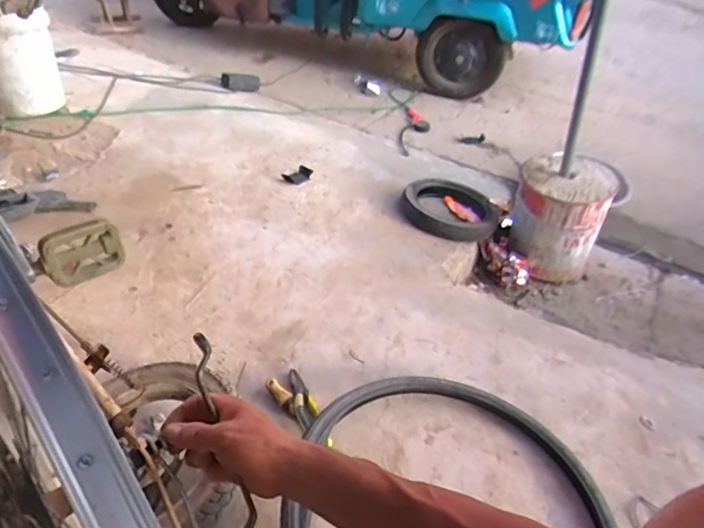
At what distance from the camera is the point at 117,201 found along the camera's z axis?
1.563 metres

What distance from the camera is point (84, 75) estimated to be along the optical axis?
245.2 centimetres

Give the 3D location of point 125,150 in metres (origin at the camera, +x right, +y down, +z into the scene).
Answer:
(-0.845, -0.422, 1.878)

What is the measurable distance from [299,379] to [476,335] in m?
0.488

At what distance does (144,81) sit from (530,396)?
2409 millimetres

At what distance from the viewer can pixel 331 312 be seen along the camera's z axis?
1297 millimetres

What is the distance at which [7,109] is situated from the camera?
195.9cm

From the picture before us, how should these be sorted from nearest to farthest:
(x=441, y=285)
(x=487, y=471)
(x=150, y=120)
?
(x=487, y=471), (x=441, y=285), (x=150, y=120)

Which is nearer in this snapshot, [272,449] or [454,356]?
[272,449]

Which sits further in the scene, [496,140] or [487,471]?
[496,140]

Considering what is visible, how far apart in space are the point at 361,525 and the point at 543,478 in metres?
0.681

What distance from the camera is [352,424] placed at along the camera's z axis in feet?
3.417

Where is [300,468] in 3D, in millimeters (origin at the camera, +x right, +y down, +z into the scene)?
(-46, 185, 456)

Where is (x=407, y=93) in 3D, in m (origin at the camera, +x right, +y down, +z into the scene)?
(0.310, -0.951, 2.820)

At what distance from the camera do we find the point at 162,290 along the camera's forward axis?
1328 mm

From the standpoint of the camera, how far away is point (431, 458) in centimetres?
103.2

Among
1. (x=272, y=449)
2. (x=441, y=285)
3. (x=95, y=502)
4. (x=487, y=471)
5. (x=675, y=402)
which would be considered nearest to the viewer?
(x=95, y=502)

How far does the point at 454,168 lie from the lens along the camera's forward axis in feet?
7.593

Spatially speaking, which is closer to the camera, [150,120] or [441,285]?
[441,285]

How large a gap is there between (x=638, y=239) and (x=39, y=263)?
7.440 feet

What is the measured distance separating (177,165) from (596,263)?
158.4 cm

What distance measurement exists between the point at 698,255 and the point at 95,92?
8.503 ft

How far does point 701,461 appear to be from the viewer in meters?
1.040
